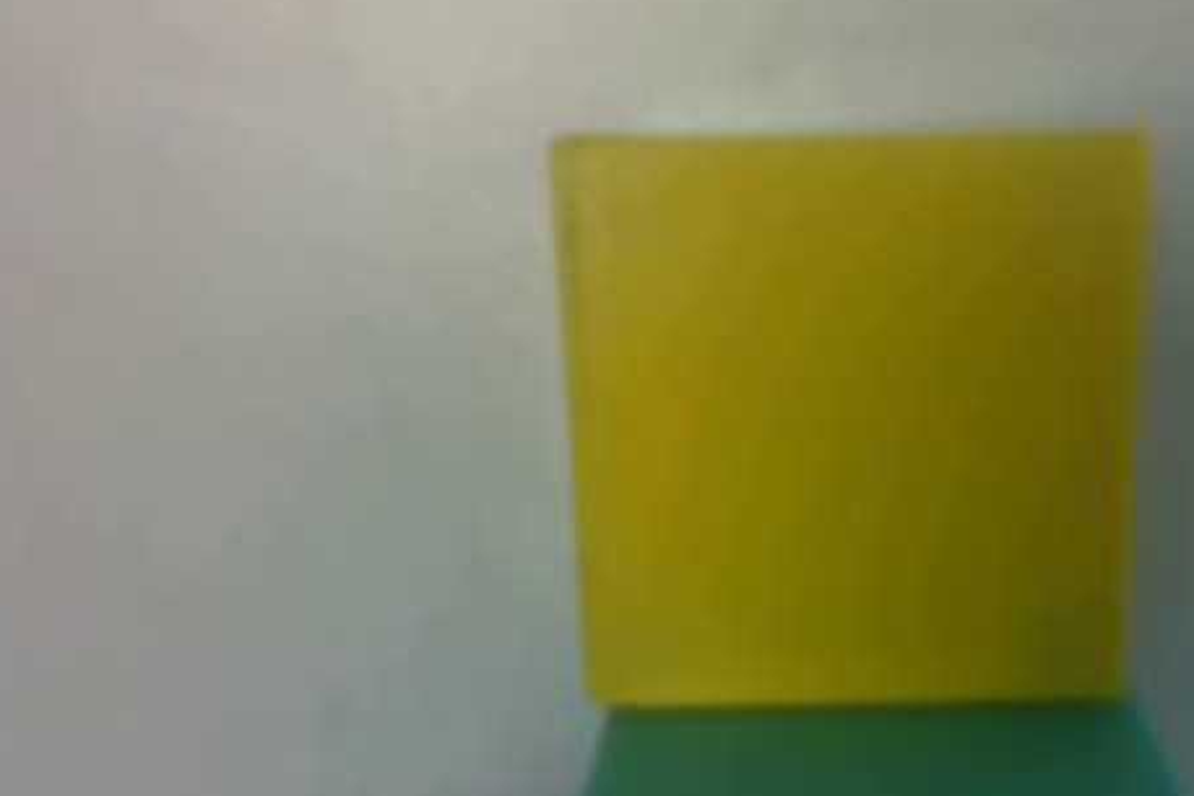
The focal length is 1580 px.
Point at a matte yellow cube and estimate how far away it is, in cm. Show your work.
Position in the image: (851, 349)
Edges: (850, 140), (858, 702)
Size in the image = √((858 − 850)² + (702 − 140)²) = 562 px
Real size ≈ 4.0 cm
Distance from the camera = focal length × real size ÷ size in the image = 1580 × 4.0 ÷ 562 = 11.2 cm
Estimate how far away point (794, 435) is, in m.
0.110
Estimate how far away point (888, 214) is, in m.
0.105
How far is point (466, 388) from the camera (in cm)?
14.2
